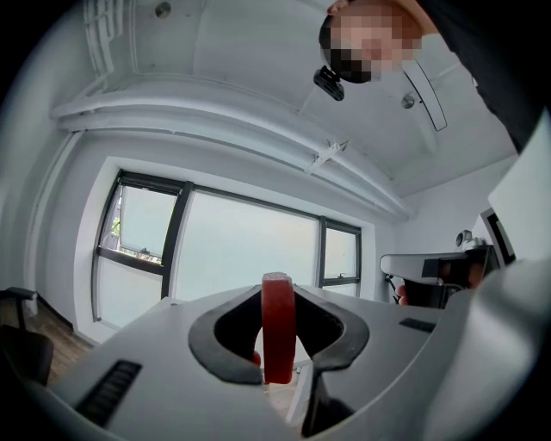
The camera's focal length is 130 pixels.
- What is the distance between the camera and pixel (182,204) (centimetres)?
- 109.0 cm
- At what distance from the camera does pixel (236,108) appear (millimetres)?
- 644 mm
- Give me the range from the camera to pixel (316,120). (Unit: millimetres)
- 1547 mm
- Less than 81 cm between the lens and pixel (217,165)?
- no
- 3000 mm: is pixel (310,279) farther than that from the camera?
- no
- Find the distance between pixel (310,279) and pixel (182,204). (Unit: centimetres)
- 168.5 cm
